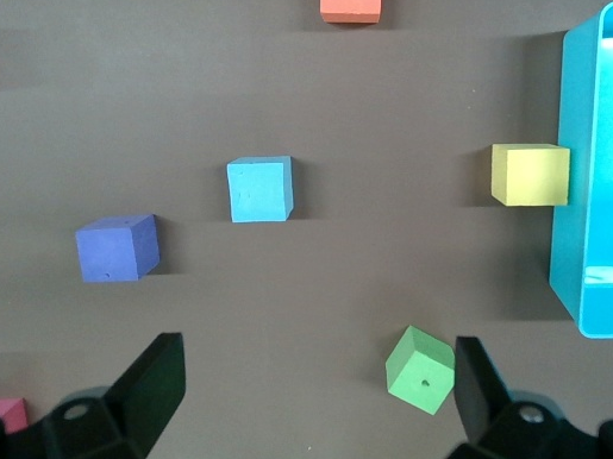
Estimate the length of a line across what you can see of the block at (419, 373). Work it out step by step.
Real size ≈ 7.9 cm
Edge pixels: (405, 401), (437, 340)
Size in the image = √((437 − 405)² + (401 − 340)²) = 69 px
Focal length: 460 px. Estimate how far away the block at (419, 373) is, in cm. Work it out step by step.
Distance = focal length × real size / size in the image = 460 × 7.9 / 69 = 52.7 cm
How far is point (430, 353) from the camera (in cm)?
52.1
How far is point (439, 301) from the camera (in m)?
0.563
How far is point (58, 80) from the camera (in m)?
0.525
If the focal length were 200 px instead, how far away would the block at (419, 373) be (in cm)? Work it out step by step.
Distance = focal length × real size / size in the image = 200 × 7.9 / 69 = 22.9 cm
